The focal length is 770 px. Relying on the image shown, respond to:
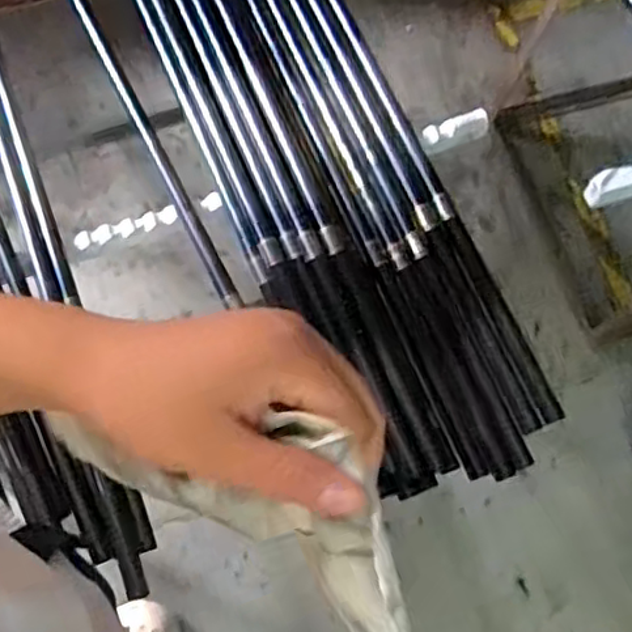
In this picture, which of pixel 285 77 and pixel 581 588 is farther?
pixel 581 588

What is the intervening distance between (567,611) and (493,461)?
54.5 centimetres

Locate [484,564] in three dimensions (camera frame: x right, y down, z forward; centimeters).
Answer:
(27.8, 41.9, 128.6)

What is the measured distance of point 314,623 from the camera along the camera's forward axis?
1242 millimetres

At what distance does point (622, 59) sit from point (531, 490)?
922 millimetres

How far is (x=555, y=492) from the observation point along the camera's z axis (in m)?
1.38

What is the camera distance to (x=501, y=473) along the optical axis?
88.1cm

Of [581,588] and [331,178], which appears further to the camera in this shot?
[581,588]

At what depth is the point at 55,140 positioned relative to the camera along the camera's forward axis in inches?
58.53

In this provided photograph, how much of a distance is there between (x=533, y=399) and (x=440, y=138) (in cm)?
35.1

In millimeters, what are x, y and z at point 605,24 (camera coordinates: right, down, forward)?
(573, -579, 1730)

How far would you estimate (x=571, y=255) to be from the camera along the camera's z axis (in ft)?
5.02

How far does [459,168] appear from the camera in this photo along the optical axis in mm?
1578

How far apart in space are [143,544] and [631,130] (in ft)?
4.50

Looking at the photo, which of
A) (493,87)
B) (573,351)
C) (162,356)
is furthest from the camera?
(493,87)

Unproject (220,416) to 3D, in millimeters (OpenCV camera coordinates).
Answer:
(-34, 35, 262)

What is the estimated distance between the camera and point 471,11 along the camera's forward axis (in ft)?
5.76

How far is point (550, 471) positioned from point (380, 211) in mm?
683

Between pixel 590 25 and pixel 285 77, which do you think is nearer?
pixel 285 77

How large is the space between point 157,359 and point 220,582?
112.1 cm

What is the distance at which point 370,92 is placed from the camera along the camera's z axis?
1031 millimetres

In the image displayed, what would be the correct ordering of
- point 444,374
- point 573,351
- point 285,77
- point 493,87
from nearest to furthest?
1. point 444,374
2. point 285,77
3. point 573,351
4. point 493,87

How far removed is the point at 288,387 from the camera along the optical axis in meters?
0.27
